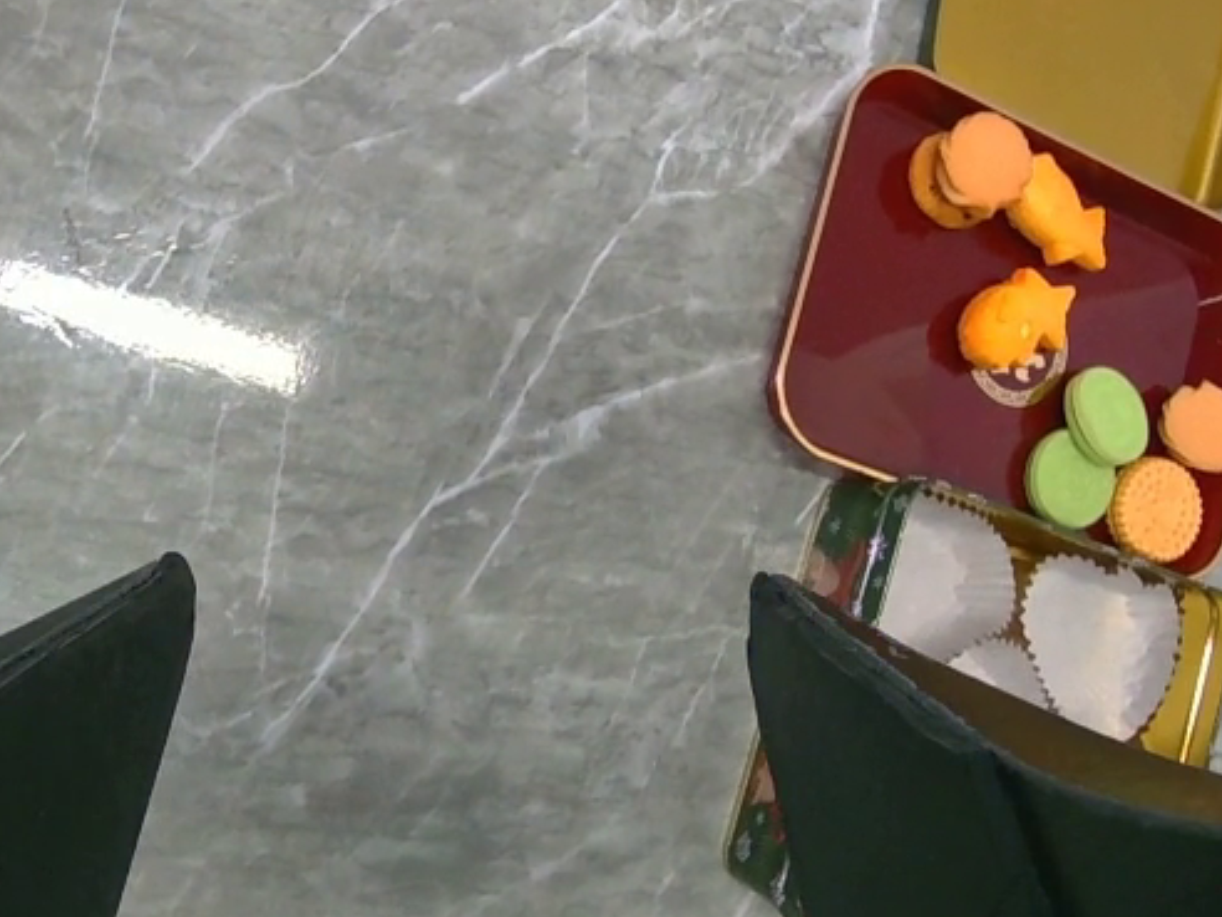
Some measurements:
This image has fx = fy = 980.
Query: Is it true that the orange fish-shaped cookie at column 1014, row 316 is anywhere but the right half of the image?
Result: no
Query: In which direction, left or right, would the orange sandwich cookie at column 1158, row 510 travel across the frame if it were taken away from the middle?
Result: right
